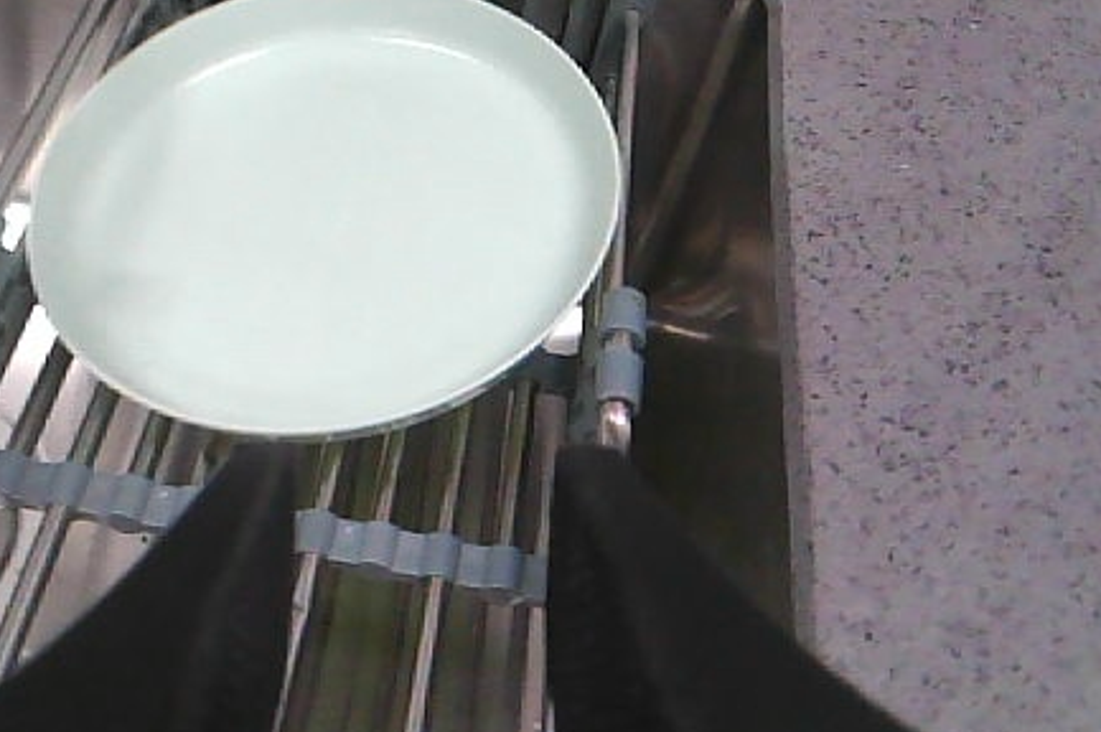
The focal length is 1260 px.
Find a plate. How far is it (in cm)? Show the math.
Location: (326, 204)
Endpoints: (34, 267), (615, 151)
Size in the image = √((615 − 34)² + (267 − 151)²) = 592 px
True size ≈ 17.9 cm
Depth = focal length × true size / size in the image = 1260 × 17.9 / 592 = 38.1 cm
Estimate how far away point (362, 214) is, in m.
0.405
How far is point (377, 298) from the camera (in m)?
0.380
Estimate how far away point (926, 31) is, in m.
0.411
